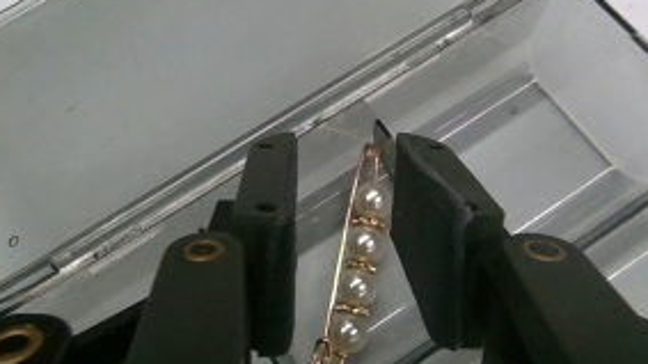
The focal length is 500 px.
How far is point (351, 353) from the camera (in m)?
0.14
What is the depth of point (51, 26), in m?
0.20
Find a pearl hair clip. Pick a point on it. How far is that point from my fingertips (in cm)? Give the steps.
Where the fingertips would meet: pixel (356, 180), depth ~ 11.2 cm
Pearl hair clip: pixel (342, 337), depth ~ 14.4 cm
Forward = object depth - fingertip depth = 14.4 - 11.2 = 3.2 cm
Right of the fingertips ~ -0.1 cm
Down from the fingertips ~ 4.6 cm
Distance = sqrt(forward**2 + right**2 + down**2) = sqrt(3.2**2 + (-0.1)**2 + 4.6**2) = 5.6 cm
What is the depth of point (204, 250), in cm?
7.6
